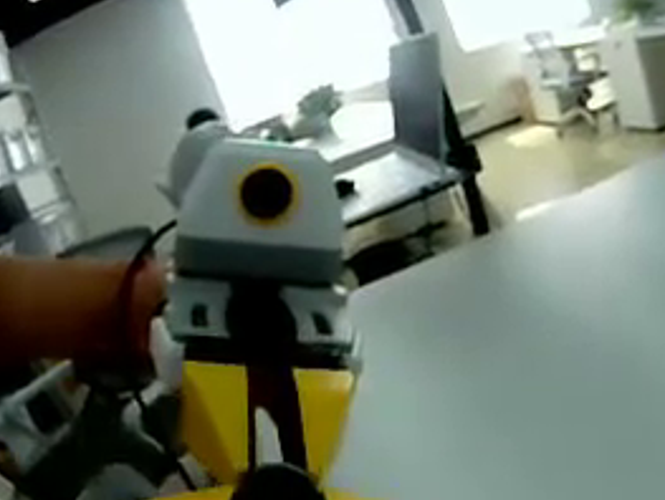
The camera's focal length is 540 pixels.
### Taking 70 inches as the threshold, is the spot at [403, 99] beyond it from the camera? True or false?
false

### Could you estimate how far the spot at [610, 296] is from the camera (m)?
0.585 meters

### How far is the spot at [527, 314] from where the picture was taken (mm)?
624 millimeters

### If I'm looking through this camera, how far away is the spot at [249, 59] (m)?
4.182 meters

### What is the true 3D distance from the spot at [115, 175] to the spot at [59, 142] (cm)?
58.6 centimeters

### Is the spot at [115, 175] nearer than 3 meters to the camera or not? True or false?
false

